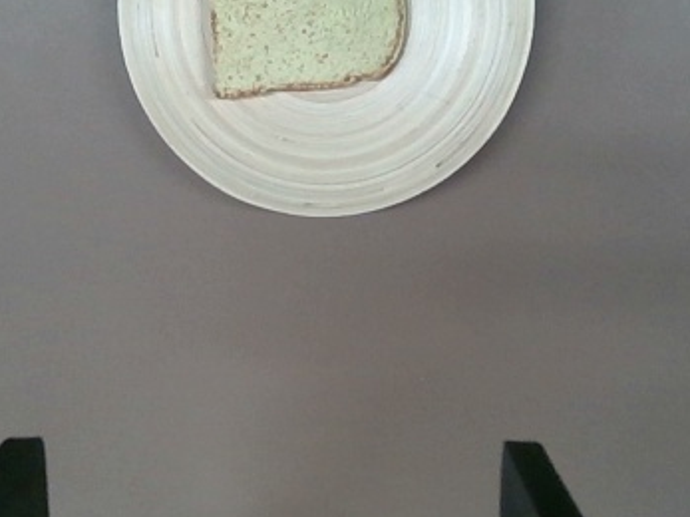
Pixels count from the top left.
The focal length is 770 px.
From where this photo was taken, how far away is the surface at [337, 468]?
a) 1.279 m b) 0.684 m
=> b
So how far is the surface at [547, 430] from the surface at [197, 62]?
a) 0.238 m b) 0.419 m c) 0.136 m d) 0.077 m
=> b
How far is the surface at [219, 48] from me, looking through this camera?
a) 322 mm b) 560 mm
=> b
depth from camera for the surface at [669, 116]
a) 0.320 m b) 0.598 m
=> b
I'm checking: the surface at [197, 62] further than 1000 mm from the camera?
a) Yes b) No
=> b
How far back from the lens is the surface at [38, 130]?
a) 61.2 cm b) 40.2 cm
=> a
